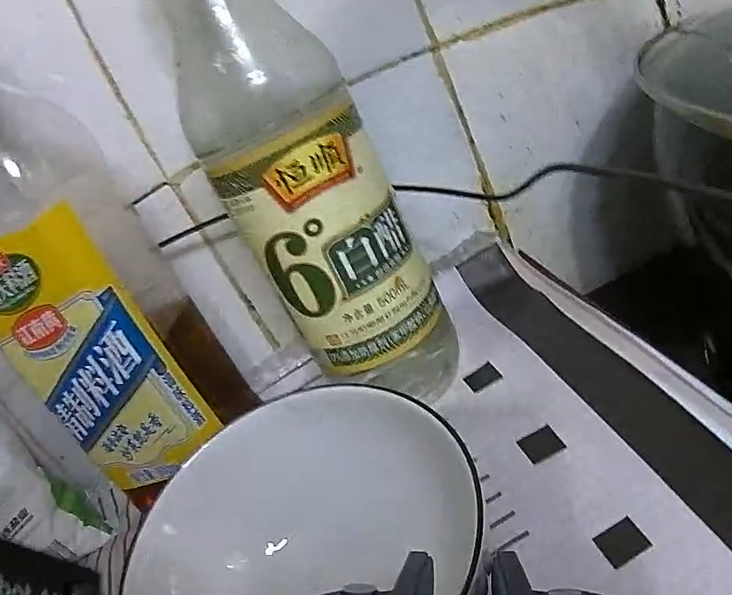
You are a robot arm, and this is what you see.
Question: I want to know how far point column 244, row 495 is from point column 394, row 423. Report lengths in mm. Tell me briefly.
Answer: About 56 millimetres, straight-line.

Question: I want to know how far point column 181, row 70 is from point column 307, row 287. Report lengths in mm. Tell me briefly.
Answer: About 102 millimetres, straight-line.

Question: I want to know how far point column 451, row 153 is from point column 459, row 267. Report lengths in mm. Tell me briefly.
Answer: About 65 millimetres, straight-line.

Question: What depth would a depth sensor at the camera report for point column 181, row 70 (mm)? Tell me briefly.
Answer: Roughly 225 millimetres.

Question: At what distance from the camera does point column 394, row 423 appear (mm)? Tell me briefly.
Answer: About 174 millimetres from the camera.

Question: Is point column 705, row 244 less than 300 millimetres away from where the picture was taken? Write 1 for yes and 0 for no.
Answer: 1

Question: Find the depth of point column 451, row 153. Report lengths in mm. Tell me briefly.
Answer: Around 326 millimetres.

